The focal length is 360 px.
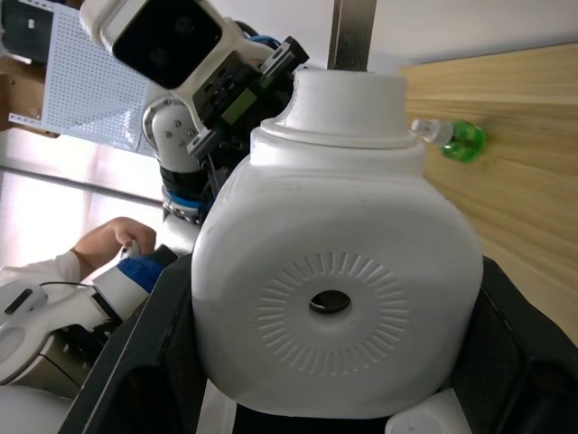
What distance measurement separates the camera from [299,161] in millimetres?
67

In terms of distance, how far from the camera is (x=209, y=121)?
174mm

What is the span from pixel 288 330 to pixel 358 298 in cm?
1.6

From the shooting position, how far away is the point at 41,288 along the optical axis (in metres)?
0.392

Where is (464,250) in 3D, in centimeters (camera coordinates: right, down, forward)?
(3.2, 0.6, 6.5)

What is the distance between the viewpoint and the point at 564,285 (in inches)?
10.92

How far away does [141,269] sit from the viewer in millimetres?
344

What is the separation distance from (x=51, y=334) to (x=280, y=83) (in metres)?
0.273

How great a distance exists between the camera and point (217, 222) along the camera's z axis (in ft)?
0.213

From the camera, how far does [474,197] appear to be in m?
0.391

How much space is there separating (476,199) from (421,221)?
1.225 ft

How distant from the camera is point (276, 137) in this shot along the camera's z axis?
69 millimetres

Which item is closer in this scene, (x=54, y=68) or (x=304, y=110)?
(x=304, y=110)

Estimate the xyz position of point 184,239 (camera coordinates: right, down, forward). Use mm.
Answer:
(-105, 21, 352)

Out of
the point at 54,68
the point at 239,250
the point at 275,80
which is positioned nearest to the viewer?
the point at 239,250

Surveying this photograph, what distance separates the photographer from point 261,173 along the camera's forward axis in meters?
0.069

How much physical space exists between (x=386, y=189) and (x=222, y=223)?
0.030 m

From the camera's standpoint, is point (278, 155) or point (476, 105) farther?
point (476, 105)

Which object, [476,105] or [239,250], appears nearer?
[239,250]

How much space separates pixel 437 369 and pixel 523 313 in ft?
0.072

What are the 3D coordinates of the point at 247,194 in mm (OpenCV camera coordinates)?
(-8, -4, 65)

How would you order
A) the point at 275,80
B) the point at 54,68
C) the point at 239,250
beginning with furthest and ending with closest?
the point at 54,68, the point at 275,80, the point at 239,250

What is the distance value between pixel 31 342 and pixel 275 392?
28.8cm
